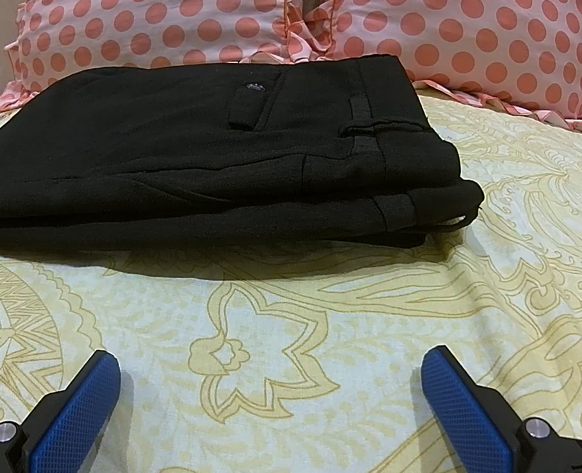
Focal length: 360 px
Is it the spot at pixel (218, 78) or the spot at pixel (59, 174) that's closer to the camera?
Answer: The spot at pixel (59, 174)
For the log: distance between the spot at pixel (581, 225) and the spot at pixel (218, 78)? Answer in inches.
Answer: 11.7 inches
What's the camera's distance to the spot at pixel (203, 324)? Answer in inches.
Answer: 5.1 inches
